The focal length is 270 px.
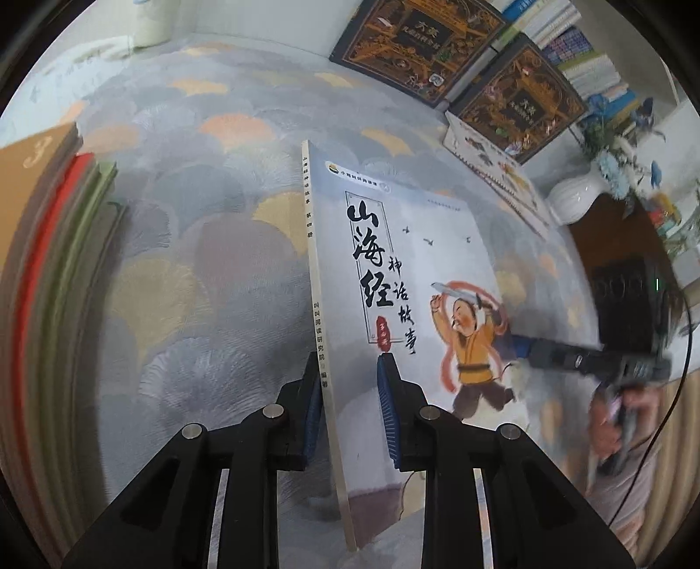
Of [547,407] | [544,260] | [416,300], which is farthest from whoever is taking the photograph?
[544,260]

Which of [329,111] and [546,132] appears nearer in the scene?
[329,111]

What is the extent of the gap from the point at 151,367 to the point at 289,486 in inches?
3.10

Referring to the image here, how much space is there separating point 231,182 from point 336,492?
0.574 feet

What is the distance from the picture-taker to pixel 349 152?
19.7cm

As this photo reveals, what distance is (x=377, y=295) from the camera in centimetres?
14.9

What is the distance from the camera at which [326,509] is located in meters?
0.095

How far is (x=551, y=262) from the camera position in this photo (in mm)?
308

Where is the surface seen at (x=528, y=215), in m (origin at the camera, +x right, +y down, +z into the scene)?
(0.280, -0.119, 0.335)

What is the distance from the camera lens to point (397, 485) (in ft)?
0.351

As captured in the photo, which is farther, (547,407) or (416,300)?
(547,407)

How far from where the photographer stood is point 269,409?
7.7cm

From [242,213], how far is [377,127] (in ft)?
0.624

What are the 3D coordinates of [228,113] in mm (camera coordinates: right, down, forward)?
(-94, -140, 162)

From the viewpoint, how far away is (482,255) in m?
0.216

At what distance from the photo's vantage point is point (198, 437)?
0.200 feet

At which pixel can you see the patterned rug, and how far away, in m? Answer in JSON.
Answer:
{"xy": [197, 245], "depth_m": 0.117}

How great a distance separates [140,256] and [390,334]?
0.137 m
